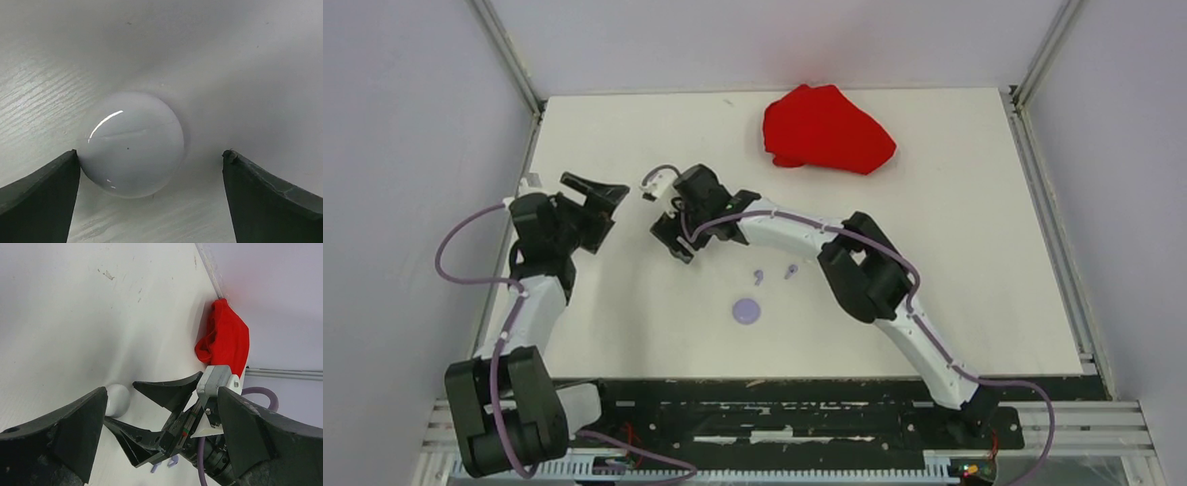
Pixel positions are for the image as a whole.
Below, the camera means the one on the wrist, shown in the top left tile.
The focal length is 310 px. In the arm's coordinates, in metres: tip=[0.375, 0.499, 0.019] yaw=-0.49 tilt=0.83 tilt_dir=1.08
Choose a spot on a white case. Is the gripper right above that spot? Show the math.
White case: pixel (136, 145)
Going straight down, the gripper lands at: (150, 156)
Error right in the image ≈ -0.007 m
Error up in the image ≈ 0.007 m
Image right, in the arm's axes = (cos(yaw), sin(yaw)) = (cos(-0.49), sin(-0.49)) = (0.882, -0.471)
Image up, in the arm's axes = (-sin(yaw), cos(yaw)) = (0.471, 0.882)
Move = error right · image right + error up · image up = -0.007 · (0.882, -0.471) + 0.007 · (0.471, 0.882) = (-0.003, 0.009) m
Target = tip + move = (0.375, 0.499) + (-0.003, 0.009) = (0.372, 0.508) m
Distance to move = √((-0.003)² + 0.009²) = 0.009 m
Lined up (within 0.02 m)? 0.009 < 0.02, so yes
